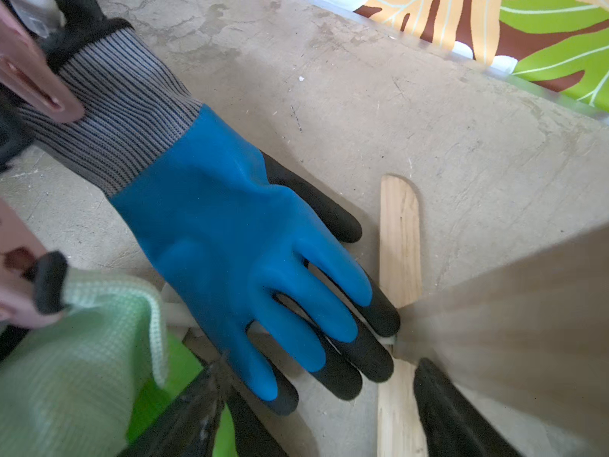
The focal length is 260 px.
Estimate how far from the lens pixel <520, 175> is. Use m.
Looks like 0.214 metres.

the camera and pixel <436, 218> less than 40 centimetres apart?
Yes

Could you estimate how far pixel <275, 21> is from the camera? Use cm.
Somewhere near 28.6 centimetres.

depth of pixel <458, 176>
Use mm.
It's 216 millimetres away.

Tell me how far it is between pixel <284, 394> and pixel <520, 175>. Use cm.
My estimate is 24.8 centimetres.

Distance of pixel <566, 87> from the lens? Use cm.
About 25.5 centimetres from the camera.

